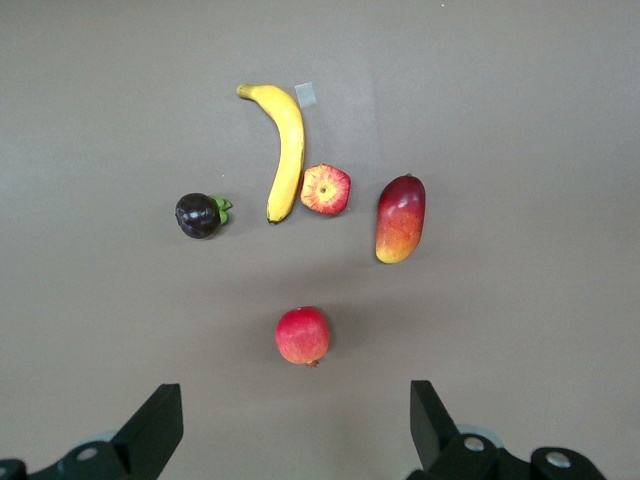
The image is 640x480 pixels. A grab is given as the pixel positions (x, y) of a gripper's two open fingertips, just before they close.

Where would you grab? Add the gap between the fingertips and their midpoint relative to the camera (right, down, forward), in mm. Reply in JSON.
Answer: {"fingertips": [[193, 184], [214, 241]], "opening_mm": 83, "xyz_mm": [-166, -43, 541]}

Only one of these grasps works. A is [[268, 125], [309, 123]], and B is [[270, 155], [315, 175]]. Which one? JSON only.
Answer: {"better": "A", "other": "blocked"}

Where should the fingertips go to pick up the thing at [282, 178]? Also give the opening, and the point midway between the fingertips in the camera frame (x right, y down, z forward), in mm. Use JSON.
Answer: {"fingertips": [[273, 152], [313, 143]], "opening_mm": 57, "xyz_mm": [-41, -133, 537]}

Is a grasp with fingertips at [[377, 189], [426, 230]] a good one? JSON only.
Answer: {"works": true}

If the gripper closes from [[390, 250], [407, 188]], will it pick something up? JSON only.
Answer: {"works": false, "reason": "too_narrow"}

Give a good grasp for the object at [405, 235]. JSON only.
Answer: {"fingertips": [[369, 218], [427, 219]]}

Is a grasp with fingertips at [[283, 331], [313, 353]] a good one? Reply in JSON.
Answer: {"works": false, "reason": "too_narrow"}

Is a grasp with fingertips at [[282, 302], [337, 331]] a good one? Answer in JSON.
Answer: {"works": false, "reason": "slips"}

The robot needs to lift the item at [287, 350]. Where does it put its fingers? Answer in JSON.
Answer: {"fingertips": [[272, 329], [333, 338]]}

